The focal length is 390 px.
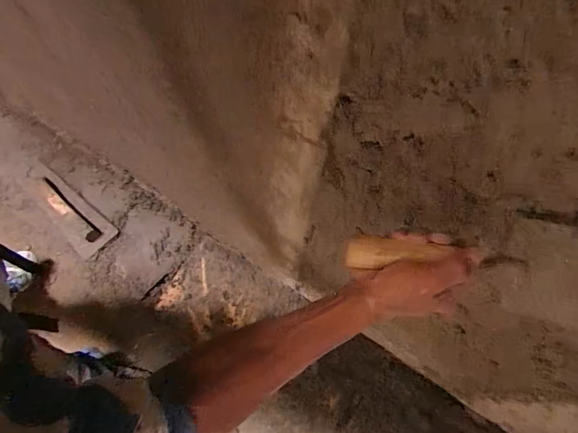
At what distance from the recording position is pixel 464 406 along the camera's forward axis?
43.99 inches

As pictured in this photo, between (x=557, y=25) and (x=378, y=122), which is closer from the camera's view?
(x=557, y=25)

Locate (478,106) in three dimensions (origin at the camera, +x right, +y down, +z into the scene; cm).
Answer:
(16.4, -9.5, 34.0)

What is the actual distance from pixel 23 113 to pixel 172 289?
82.6 centimetres

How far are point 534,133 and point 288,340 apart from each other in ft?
0.950

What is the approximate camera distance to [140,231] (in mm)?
1350

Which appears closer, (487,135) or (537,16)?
(537,16)

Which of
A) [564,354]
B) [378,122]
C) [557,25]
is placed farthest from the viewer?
[564,354]

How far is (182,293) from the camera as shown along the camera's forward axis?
129.3 centimetres

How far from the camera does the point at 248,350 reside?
1.303 ft

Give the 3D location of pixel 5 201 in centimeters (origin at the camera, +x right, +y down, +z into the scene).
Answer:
(-102.0, -5.5, 142.5)

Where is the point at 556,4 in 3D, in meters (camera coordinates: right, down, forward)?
(0.176, -0.139, 0.259)

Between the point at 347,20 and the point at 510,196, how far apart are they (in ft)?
0.764

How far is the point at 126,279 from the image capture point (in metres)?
1.305

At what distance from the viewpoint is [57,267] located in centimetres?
130.8

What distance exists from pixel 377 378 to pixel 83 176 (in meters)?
1.195

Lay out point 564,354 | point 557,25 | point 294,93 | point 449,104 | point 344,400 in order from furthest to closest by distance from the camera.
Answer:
1. point 344,400
2. point 564,354
3. point 294,93
4. point 449,104
5. point 557,25

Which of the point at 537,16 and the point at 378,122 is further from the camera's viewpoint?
the point at 378,122

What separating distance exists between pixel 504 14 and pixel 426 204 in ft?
0.828

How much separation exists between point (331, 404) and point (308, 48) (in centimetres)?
110.8

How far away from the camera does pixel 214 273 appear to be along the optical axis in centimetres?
130.9

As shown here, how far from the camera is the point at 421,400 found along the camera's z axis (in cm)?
117.8

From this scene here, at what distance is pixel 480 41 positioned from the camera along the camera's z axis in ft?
0.982
